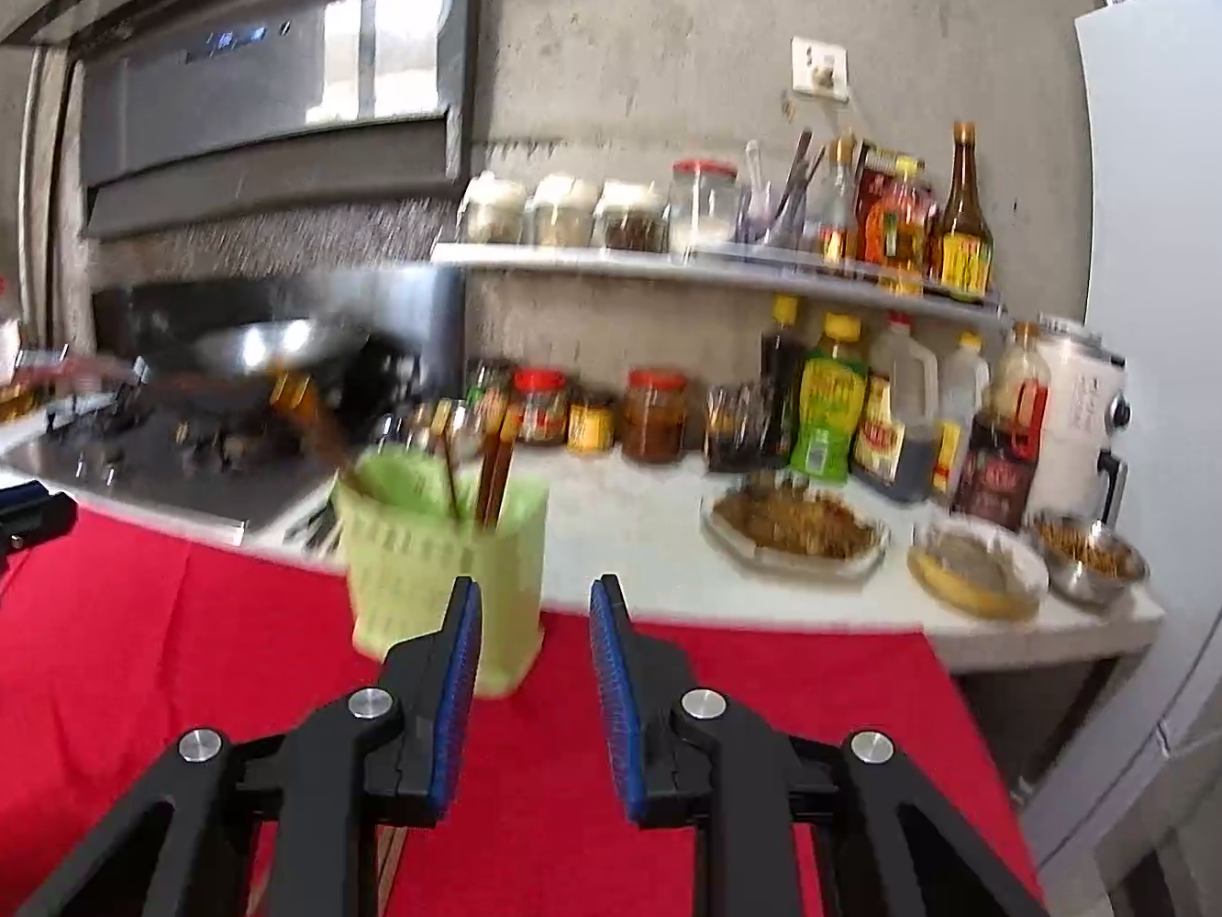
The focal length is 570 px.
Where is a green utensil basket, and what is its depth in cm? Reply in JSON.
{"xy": [405, 550], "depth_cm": 36.3}
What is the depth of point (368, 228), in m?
0.832
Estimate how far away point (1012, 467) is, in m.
0.524
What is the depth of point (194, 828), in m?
0.047
